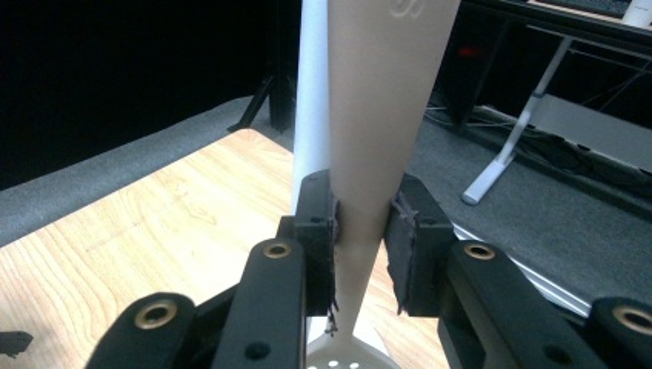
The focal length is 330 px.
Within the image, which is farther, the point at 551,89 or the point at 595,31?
the point at 551,89

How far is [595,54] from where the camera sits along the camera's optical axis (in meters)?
1.180

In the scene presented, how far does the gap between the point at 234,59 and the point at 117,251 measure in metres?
1.059

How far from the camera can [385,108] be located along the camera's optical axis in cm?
7.0

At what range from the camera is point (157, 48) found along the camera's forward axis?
1.086 metres

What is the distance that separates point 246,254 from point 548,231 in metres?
1.266

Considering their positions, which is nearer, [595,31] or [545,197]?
[595,31]

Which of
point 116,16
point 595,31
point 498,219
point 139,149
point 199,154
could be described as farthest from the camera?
point 139,149

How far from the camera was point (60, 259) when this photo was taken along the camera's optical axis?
16.45 inches

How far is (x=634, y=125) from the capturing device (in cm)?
116.6

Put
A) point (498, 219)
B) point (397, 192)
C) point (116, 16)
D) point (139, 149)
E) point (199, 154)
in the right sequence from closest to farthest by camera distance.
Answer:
point (397, 192) < point (199, 154) < point (116, 16) < point (498, 219) < point (139, 149)

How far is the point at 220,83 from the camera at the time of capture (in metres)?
1.353

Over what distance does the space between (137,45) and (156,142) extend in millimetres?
617

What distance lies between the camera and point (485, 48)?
4.724 ft

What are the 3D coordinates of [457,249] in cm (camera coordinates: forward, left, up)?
(7.2, -2.9, -1.4)

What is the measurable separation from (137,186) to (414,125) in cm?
54.2

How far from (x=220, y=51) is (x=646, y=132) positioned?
155.0 cm

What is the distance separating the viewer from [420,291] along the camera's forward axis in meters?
0.081

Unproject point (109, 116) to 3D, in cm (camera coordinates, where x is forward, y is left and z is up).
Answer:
(109.2, 70.7, 22.8)

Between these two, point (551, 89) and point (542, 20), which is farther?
point (551, 89)

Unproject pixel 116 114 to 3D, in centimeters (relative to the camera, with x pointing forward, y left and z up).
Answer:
(110.6, 69.5, 23.6)

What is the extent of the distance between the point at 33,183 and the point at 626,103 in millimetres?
2382

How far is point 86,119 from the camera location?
1048 mm
